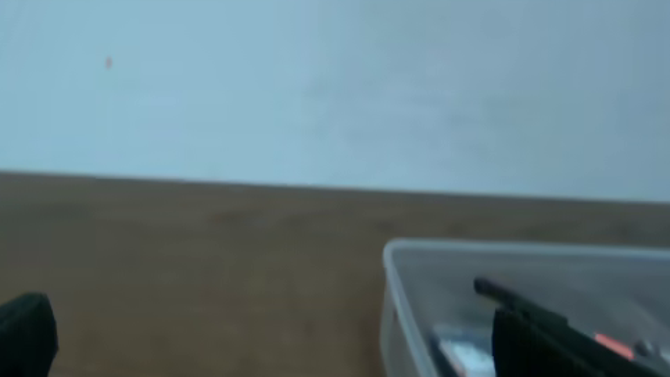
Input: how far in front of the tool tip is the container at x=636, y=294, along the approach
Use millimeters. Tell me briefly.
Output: 231 mm ahead.
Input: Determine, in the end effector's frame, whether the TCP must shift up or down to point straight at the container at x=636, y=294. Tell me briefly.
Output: It's down in the gripper's frame.
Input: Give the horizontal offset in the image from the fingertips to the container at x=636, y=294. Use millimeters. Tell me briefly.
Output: 316 mm right or so.
